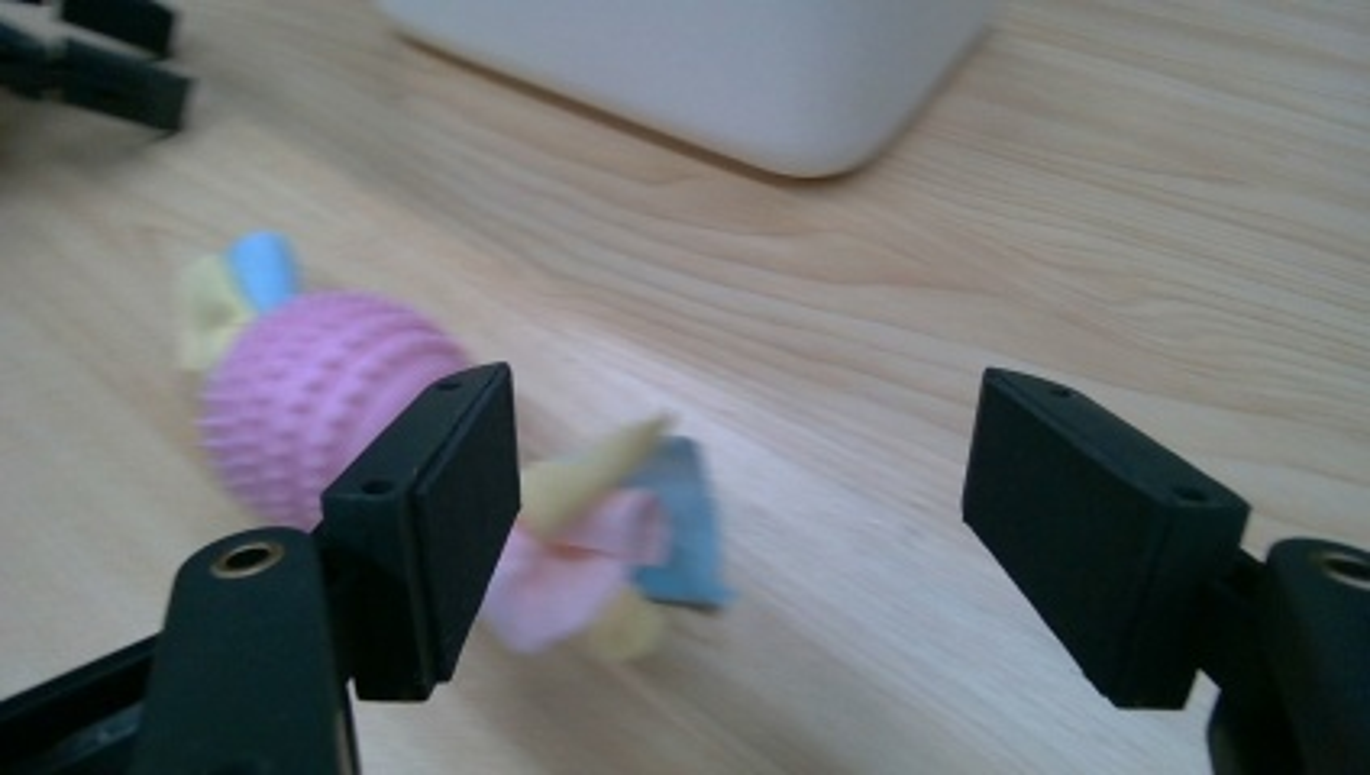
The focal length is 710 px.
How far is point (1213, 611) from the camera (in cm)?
6.7
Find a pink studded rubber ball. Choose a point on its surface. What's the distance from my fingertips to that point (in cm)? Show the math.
Where the fingertips would meet: pixel (739, 428), depth ≈ 11.2 cm
Pink studded rubber ball: pixel (334, 360), depth ≈ 14.0 cm
Ahead = object depth - fingertip depth = 14.0 - 11.2 = 2.8 cm
Right of the fingertips ≈ -7.9 cm
Down from the fingertips ≈ -1.2 cm
Straight-line distance = √(ahead² + right² + down²) = √(2.8² + (-7.9)² + (-1.2)²) = 8.5 cm
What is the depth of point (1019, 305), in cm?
20.9
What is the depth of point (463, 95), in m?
0.289
